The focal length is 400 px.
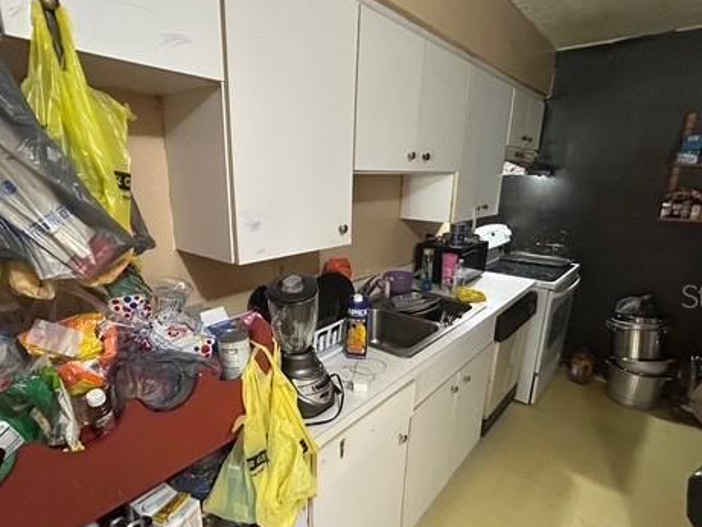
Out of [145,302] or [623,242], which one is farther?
[623,242]

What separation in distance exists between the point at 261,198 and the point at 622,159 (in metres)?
2.61

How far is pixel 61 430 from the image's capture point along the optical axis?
56 centimetres

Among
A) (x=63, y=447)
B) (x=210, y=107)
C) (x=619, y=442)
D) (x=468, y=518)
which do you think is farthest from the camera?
(x=619, y=442)

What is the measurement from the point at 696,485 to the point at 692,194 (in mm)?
1839

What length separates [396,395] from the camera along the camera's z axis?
1222 mm

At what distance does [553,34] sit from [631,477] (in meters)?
2.47

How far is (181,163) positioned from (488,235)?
2.31 metres

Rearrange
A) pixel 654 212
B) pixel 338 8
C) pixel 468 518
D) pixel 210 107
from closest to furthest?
1. pixel 210 107
2. pixel 338 8
3. pixel 468 518
4. pixel 654 212

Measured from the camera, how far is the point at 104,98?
2.41 feet

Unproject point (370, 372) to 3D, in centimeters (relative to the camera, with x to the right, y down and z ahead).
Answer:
(6, 35, 123)

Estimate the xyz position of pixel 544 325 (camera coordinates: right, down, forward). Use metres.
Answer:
(1.16, 0.38, 2.40)

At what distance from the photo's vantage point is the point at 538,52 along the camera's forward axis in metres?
2.45

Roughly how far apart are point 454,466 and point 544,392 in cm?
125

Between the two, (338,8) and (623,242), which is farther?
(623,242)

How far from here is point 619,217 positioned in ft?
8.94

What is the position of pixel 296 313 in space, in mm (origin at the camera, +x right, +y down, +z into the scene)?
(-151, 140, 1068)

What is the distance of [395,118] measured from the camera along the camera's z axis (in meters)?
1.41

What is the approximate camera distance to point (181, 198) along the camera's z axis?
1113mm

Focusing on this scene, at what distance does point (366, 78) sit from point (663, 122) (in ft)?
7.41

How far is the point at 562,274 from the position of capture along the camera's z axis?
255cm

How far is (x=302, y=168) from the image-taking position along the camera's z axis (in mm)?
1105

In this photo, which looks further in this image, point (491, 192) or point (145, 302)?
point (491, 192)
